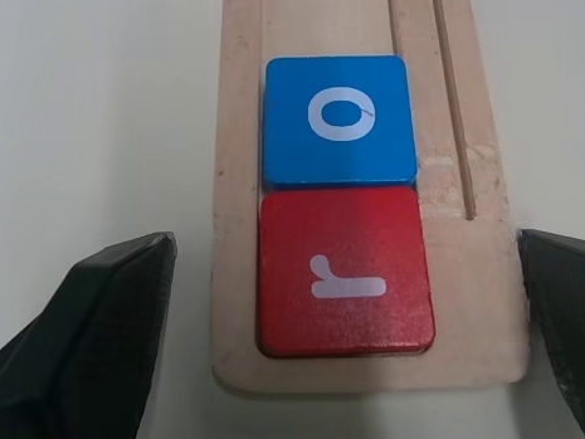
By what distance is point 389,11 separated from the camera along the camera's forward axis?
0.117 meters

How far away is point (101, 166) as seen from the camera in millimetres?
115

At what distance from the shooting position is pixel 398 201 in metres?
0.092

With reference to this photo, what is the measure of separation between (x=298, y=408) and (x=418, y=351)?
0.081 feet

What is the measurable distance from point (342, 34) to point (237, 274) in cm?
6.3

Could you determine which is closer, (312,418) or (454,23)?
(312,418)

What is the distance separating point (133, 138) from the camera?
11.7 centimetres

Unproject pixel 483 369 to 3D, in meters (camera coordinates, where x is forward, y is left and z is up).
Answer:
(0.087, -0.034, -0.027)

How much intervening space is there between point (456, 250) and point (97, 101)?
0.297 feet

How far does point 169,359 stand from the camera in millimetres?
97

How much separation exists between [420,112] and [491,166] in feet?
0.062

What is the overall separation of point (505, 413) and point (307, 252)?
4.8 centimetres

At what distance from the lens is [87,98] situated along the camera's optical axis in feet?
0.398

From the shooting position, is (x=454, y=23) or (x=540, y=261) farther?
(x=454, y=23)

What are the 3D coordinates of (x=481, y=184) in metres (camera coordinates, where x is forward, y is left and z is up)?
(0.099, -0.038, 0.007)

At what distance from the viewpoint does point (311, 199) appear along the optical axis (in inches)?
3.64

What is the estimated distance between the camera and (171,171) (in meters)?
0.113

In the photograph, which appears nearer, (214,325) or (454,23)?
(214,325)

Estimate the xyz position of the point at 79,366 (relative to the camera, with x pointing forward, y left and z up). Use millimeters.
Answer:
(65, 27, -19)

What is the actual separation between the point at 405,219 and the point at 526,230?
0.027 metres

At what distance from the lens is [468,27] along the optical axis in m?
0.113
